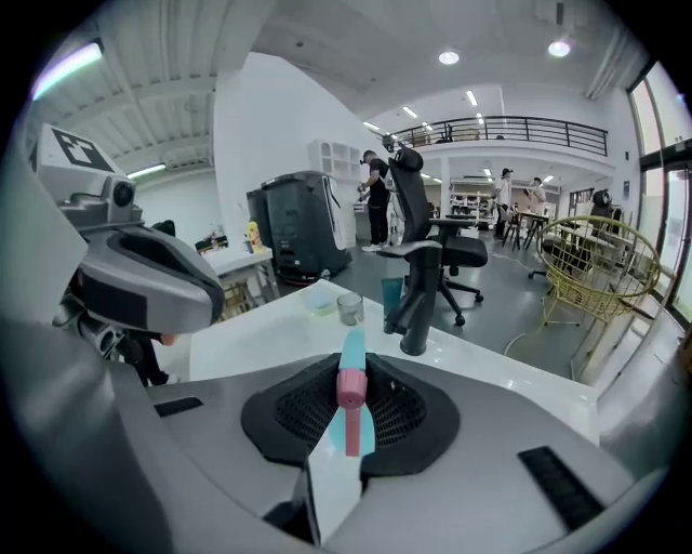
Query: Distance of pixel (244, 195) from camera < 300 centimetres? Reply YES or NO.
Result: YES
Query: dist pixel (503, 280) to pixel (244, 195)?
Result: 2622 millimetres
